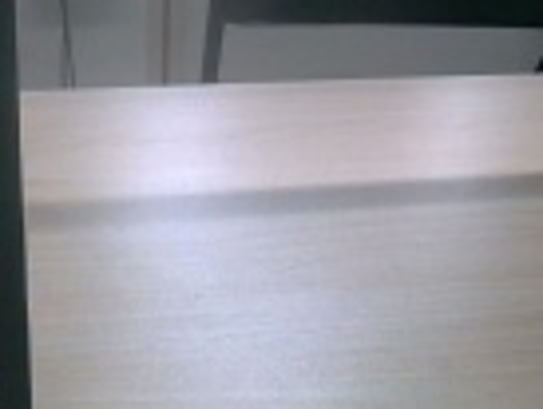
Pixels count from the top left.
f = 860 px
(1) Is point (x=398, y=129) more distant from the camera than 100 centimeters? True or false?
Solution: false
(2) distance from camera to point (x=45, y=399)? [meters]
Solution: 0.228 meters
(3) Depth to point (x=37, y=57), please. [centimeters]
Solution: 148.6 centimeters
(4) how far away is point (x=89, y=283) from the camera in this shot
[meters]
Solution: 0.291 meters
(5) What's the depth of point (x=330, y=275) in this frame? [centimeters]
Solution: 31.3 centimeters
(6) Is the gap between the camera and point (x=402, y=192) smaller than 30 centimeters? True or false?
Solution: false
